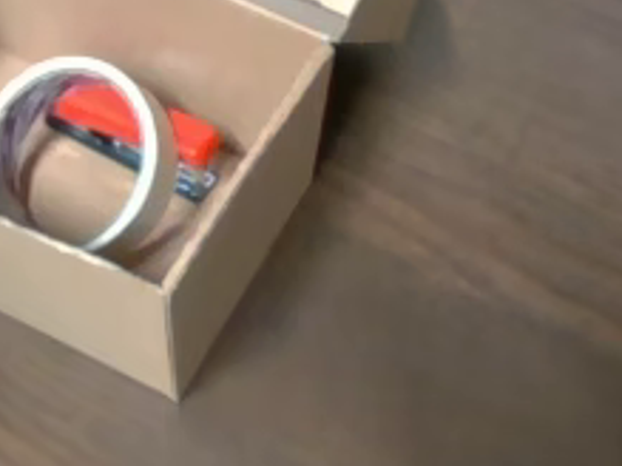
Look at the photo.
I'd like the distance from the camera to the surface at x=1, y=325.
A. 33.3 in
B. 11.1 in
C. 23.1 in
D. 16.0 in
D.
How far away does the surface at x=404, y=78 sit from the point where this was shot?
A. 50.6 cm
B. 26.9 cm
A.
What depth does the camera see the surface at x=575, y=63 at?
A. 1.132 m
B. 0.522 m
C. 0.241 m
B.
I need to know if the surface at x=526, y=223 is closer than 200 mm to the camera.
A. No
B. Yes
A.
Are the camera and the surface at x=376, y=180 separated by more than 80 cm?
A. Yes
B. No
B.
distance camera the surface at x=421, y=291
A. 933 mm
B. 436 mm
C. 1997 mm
B.
